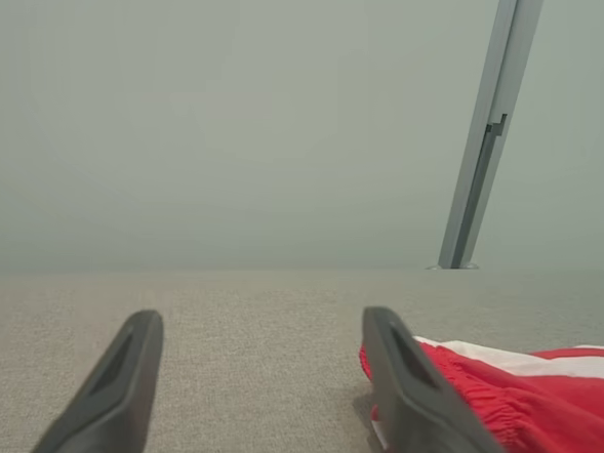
> Okay, pixel (218, 73) versus pixel (149, 381): which one's closer to the camera?
pixel (149, 381)
> How far is pixel (135, 194) from me, looking through this camera? Use inches. Roughly is fine.
29 inches
> What depth does the camera see pixel (184, 420) at? Use inches. Roughly is fine.
11 inches
> Along the viewing direction, how far away is pixel (63, 269)? Use inches. Roughly is fine.
30 inches
> Give me the depth of pixel (410, 170). Use inches. Roughly is fine.
33 inches
> From the camera, how far is pixel (417, 112)? Use inches. Roughly is fine.
31 inches
> Find the real distance, not the image one, between pixel (63, 269) and pixel (410, 170). Use inches. Roughly is fine.
22 inches
